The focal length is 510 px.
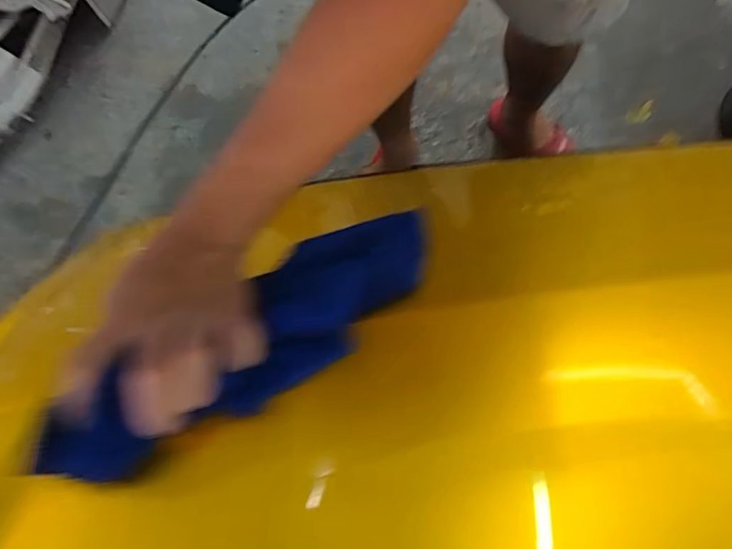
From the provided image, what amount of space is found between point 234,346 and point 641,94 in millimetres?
1258

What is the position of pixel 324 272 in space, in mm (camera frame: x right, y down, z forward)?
(-30, -2, 370)

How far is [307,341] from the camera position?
0.33m

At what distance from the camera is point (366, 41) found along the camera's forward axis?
33.1cm

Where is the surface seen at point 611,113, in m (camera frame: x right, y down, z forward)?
(0.573, -0.376, 1.198)

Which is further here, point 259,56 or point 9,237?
point 259,56

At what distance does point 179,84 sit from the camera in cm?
125.9

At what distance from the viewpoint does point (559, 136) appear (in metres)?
1.09

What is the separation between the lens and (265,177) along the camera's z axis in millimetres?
333

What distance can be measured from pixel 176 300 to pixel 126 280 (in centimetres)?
3.9

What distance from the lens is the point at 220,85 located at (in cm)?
126.2

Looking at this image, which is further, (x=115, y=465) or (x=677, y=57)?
(x=677, y=57)

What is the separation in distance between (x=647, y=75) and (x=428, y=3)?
1159 mm

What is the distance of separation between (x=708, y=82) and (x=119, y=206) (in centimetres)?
138.3

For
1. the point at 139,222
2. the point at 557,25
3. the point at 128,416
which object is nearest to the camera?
the point at 128,416

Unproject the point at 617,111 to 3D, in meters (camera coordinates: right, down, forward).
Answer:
(0.590, -0.382, 1.202)

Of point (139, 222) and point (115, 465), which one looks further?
point (139, 222)

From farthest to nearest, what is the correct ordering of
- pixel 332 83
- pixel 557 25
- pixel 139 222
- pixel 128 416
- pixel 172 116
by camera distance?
pixel 172 116, pixel 139 222, pixel 557 25, pixel 332 83, pixel 128 416

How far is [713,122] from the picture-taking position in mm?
1160

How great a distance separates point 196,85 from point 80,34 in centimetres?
30.4

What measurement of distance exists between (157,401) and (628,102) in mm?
1268

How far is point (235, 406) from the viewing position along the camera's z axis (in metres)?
0.31

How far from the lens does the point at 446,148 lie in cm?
120.2
